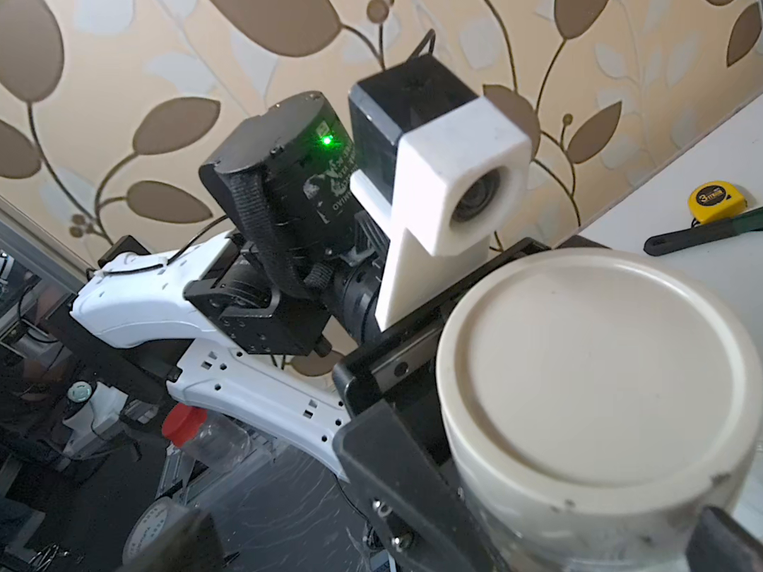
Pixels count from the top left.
Hey, how wide's the beige round lid near (598, 368)? [centimeters] Use a full sentence.
Answer: The width across the beige round lid near (598, 368) works out to 7.9 cm.
